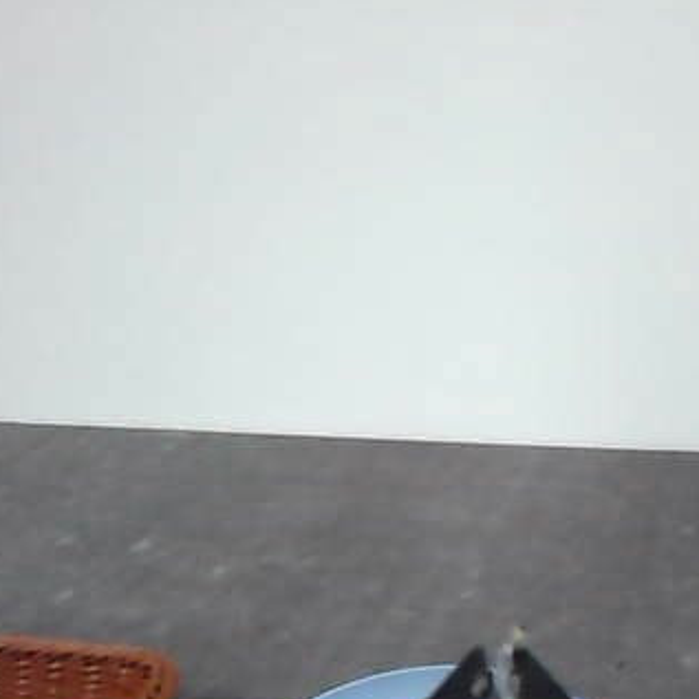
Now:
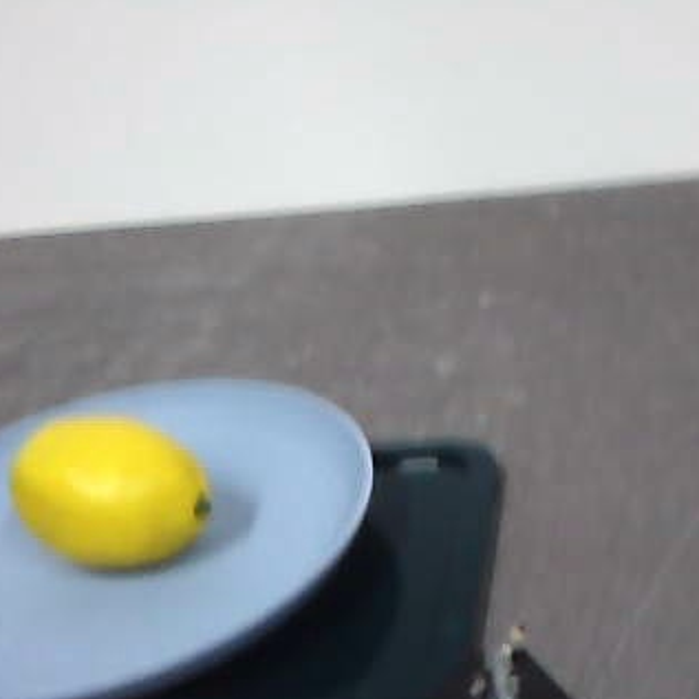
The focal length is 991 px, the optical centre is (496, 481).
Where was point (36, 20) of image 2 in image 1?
[354, 272]
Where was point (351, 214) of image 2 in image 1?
[597, 458]
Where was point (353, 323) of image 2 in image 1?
[604, 592]
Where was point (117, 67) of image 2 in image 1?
[415, 315]
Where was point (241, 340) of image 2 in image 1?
[504, 595]
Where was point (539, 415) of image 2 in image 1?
out of view
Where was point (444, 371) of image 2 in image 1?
[690, 666]
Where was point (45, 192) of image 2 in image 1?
[333, 405]
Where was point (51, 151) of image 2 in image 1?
[346, 373]
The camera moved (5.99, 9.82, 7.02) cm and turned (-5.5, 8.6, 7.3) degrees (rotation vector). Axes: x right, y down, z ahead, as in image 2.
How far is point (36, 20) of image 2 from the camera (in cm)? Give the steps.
In image 1: (354, 272)
Lens distortion: small
Corrected for the turn = (354, 272) rotated by (5.5, -8.6, -7.3) degrees = (159, 192)
Disparity in y = 192 - 20 = 172 px
Pixels from centre = 192 - 481 = -289 px
Depth = (focal length * move down - pixels from centre * move ahead) / disparity = (991 * 9.82 - (-289) * 7.02) / 172 = (9731.62 - (-2028.78)) / 172 = 11760.4 / 172 = 68.4 cm
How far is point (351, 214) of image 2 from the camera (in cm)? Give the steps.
In image 1: (597, 458)
Lens distortion: small
Corrected for the turn = (597, 458) rotated by (5.5, -8.6, -7.3) degrees = (438, 359)
Disparity in y = 359 - 214 = 145 px
Pixels from centre = 359 - 481 = -122 px
Depth = (focal length * move down - pixels from centre * move ahead) / disparity = (991 * 9.82 - (-122) * 7.02) / 145 = (9731.62 - (-856.44)) / 145 = 10588.06 / 145 = 73.0 cm
